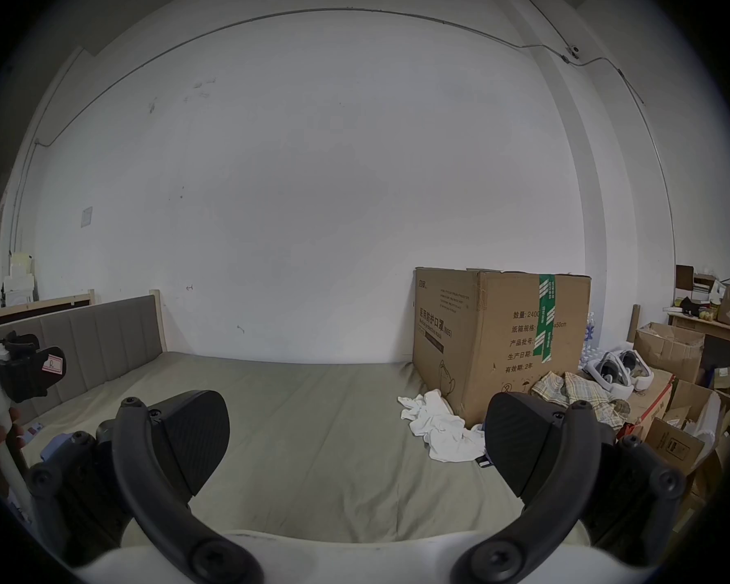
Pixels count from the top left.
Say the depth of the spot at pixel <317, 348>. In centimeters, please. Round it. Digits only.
117
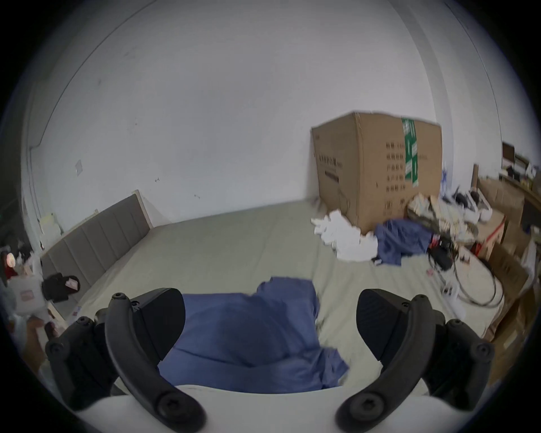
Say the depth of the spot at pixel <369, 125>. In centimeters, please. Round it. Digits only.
42
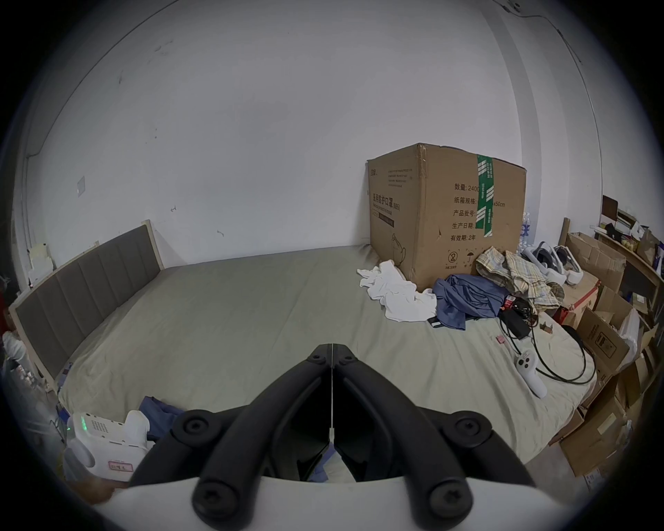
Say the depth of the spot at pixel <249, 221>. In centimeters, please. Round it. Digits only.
108
